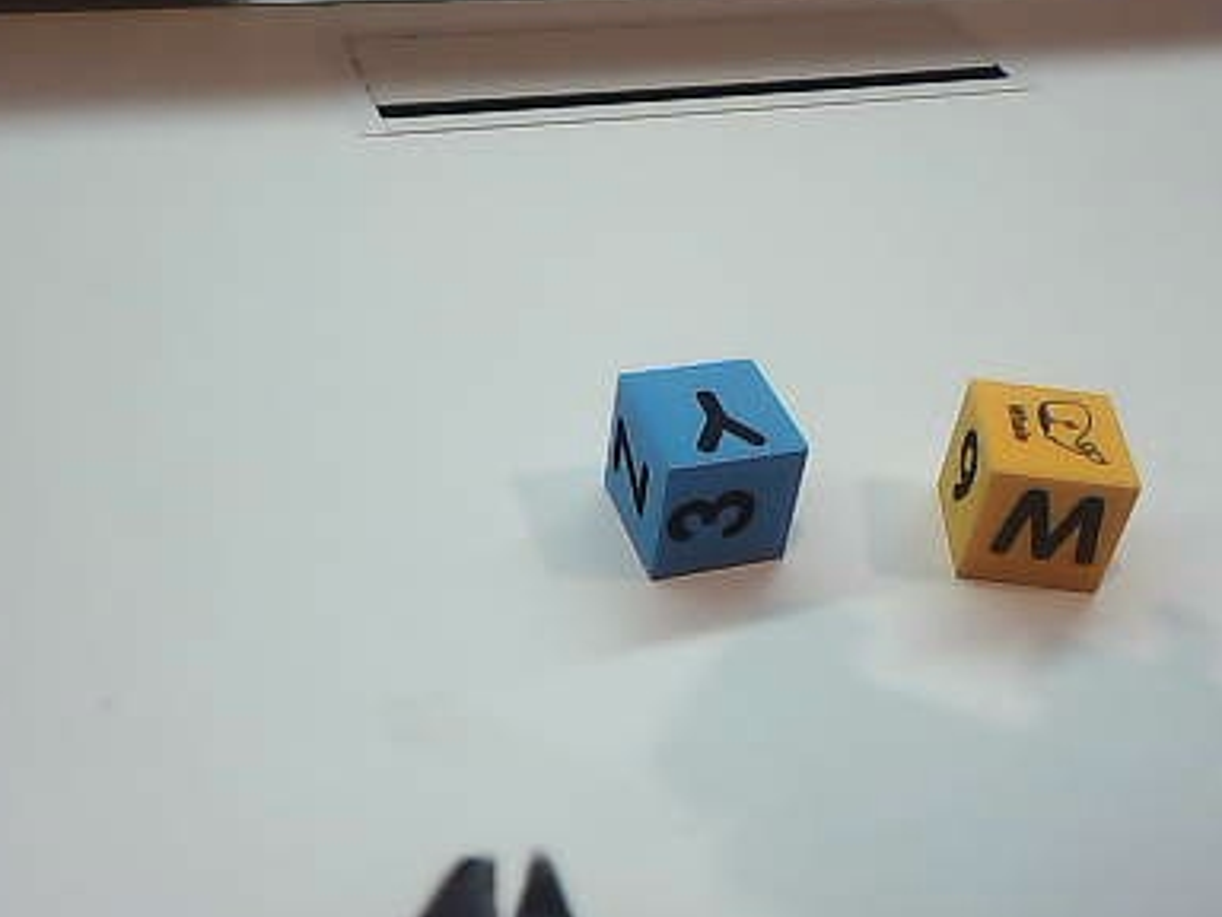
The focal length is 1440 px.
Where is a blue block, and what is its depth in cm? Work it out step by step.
Pixel: (708, 472)
Endpoints: (694, 364), (717, 566)
Apparent span = √((717 - 694)² + (566 - 364)²) = 203 px
Physical span ≈ 6.9 cm
Distance = focal length × physical span / apparent span = 1440 × 6.9 / 203 = 48.9 cm
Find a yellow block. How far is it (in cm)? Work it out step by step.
Pixel: (1035, 482)
Endpoints: (1025, 588), (1051, 389)
Apparent span = √((1051 - 1025)² + (588 - 389)²) = 201 px
Physical span ≈ 7.0 cm
Distance = focal length × physical span / apparent span = 1440 × 7.0 / 201 = 50.1 cm
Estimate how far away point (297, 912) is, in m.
0.37
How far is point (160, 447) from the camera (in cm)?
50.5
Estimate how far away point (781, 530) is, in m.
0.49
